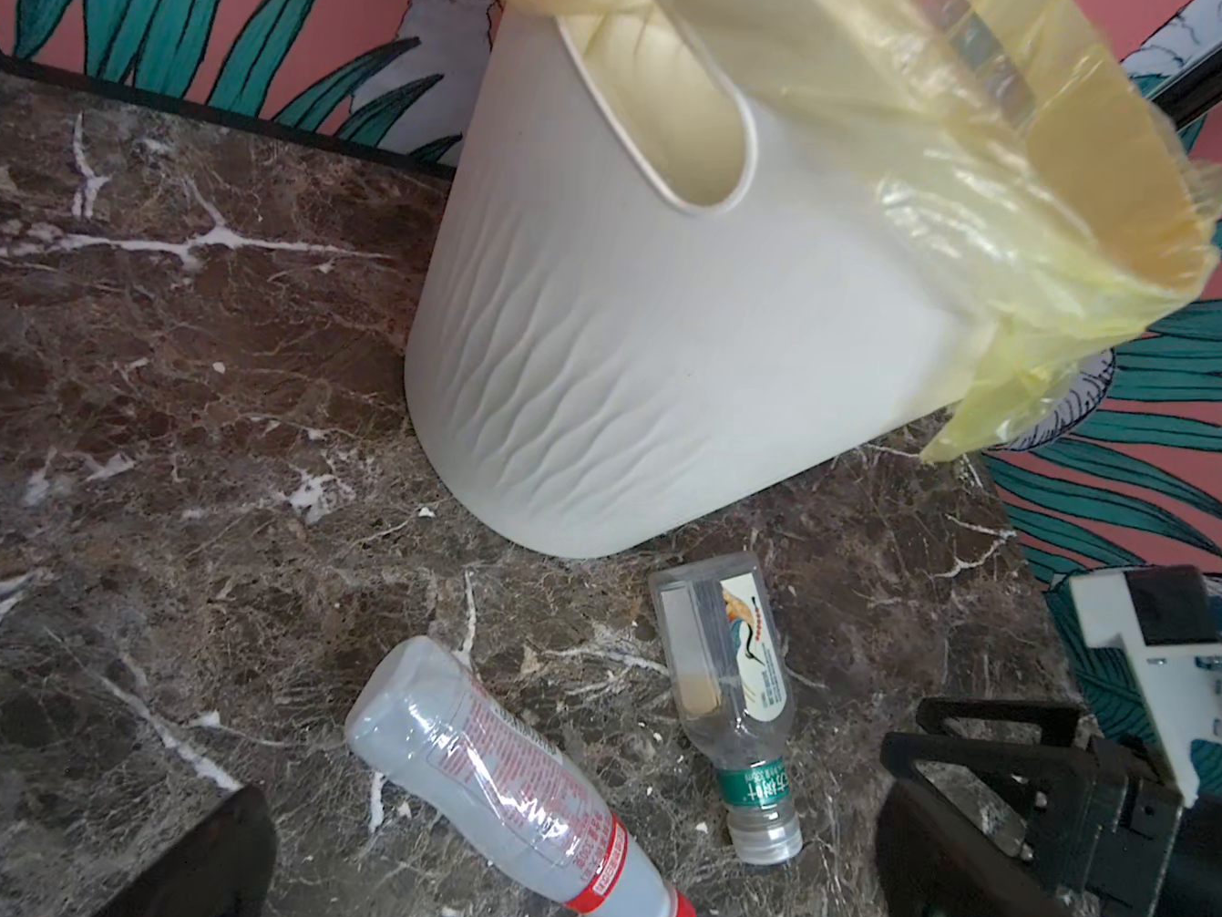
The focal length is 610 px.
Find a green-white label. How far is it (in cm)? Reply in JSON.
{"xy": [754, 787], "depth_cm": 35.0}
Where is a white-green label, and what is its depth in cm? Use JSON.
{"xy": [754, 642], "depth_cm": 35.6}
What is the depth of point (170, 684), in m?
0.276
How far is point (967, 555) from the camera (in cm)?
60.5
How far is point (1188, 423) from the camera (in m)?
0.601
